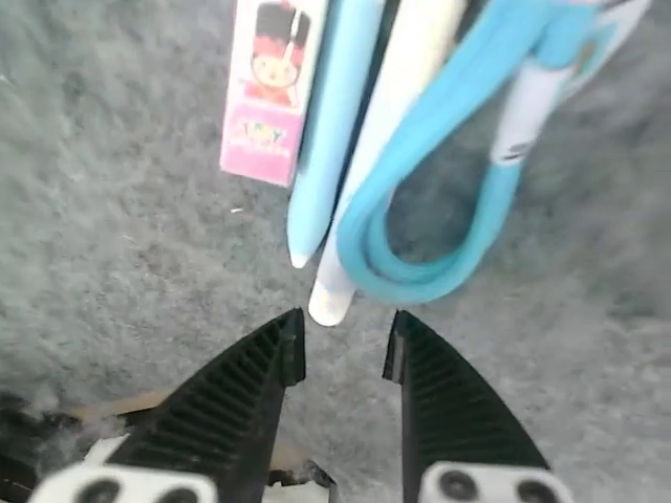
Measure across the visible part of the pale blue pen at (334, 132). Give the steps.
Actual size: about 1.1 cm
Edges: (305, 126), (351, 136)
Apparent size = sqrt((351 - 305)^2 + (136 - 126)^2) = 47 px
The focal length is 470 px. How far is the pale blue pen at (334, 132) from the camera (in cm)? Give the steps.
Distance from the camera = focal length * actual size / apparent size = 470 * 1.1 / 47 = 11.0 cm
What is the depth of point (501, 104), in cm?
11.1
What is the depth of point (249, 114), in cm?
10.4
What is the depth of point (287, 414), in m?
0.18
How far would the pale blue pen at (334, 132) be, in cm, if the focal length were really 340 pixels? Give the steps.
Distance from the camera = focal length * actual size / apparent size = 340 * 1.1 / 47 = 8.0 cm
